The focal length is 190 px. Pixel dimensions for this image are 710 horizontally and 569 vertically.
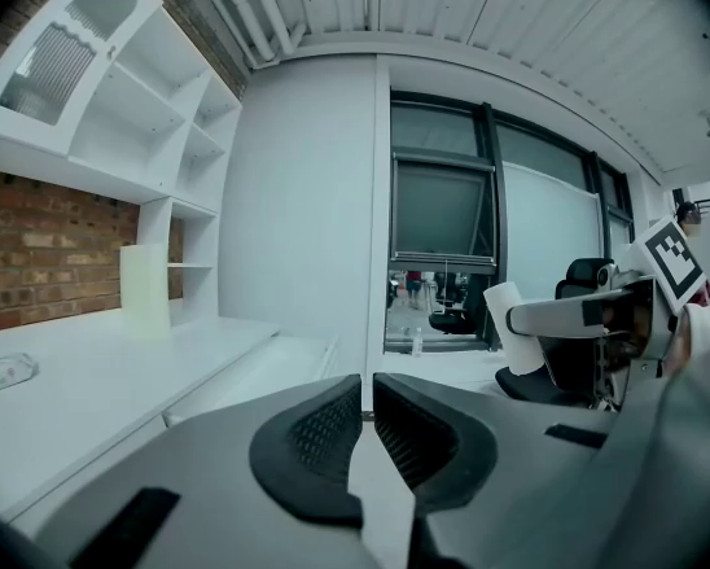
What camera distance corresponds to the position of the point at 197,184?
789mm

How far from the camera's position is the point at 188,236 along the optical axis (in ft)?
2.662

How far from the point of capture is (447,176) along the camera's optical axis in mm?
1393

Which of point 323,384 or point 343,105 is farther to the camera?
point 343,105

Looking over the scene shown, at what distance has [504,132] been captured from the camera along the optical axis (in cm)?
134.4

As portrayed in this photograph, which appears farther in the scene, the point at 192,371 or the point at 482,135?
the point at 482,135

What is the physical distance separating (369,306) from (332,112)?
4.264ft

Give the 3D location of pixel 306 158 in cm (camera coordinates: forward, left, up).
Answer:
(107.0, 30.3, 77.4)

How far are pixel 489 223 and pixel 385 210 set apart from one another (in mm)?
968

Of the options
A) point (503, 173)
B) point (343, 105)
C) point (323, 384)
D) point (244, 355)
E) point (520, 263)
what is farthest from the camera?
point (520, 263)

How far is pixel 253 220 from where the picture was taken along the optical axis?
109.3 centimetres

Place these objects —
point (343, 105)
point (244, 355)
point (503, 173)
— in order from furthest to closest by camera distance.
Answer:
point (503, 173)
point (343, 105)
point (244, 355)

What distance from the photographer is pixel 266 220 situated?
3.582 feet

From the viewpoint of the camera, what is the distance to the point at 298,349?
0.805 meters

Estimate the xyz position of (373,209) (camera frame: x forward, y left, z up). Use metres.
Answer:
(1.089, -0.108, 0.437)

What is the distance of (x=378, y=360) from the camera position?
1143 millimetres

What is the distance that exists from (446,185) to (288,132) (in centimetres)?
124.4

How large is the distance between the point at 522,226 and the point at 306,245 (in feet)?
6.022

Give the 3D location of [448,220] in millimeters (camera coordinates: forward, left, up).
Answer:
(1421, -744, 507)

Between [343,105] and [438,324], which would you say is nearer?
[343,105]

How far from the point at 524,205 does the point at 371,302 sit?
5.581ft

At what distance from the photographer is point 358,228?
3.617 ft

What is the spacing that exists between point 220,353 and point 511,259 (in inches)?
78.83
